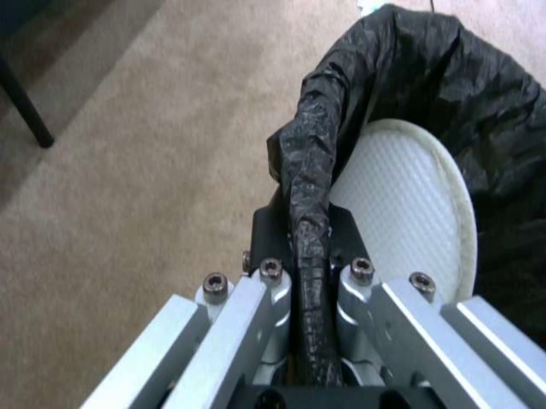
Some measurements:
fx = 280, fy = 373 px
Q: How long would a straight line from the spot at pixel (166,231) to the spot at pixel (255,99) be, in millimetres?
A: Around 340 mm
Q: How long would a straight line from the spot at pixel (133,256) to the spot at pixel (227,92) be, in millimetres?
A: Around 376 mm
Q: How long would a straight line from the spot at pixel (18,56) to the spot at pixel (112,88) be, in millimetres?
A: Around 222 mm
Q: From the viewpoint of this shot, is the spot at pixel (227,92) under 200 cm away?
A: Yes
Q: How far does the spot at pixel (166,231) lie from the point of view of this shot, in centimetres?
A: Around 53.2 cm
